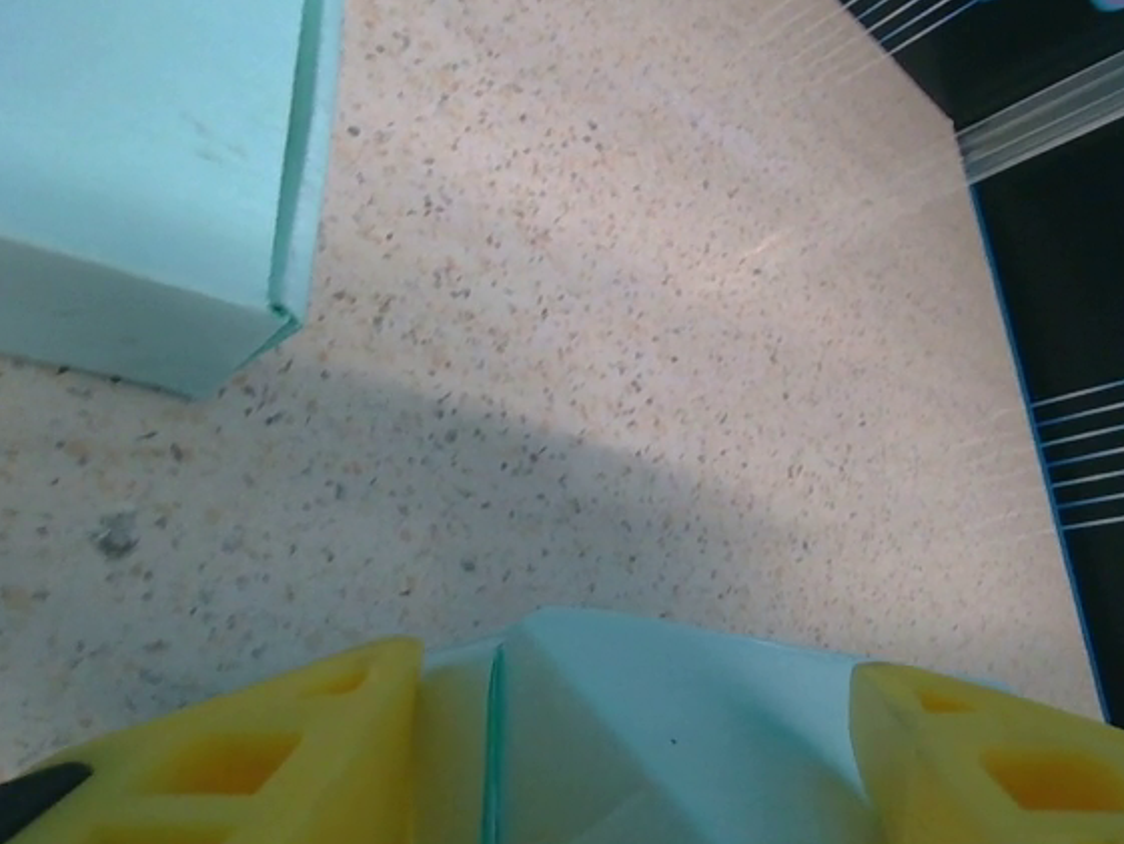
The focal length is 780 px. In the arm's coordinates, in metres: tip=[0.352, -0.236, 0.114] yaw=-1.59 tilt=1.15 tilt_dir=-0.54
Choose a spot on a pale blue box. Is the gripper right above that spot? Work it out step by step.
Pale blue box: pixel (167, 57)
Going straight down, the gripper lands at: (556, 701)
Offset right in the image: about -0.058 m
Offset up in the image: about 0.106 m
Image right, in the arm's axes = (cos(yaw), sin(yaw)) = (cos(-1.59), sin(-1.59)) = (-0.019, -1.000)
Image up, in the arm's axes = (-sin(yaw), cos(yaw)) = (1.000, -0.019)
Move = offset right * image right + offset up * image up = -0.058 * (-0.019, -1.000) + 0.106 * (1.000, -0.019) = (0.107, 0.056) m
New position = tip + move = (0.352, -0.236) + (0.107, 0.056) = (0.459, -0.180) m
Length of the move = sqrt(0.107^2 + 0.056^2) = 0.121 m
Lined up (within 0.02 m)? 0.121 >= 0.02, so no
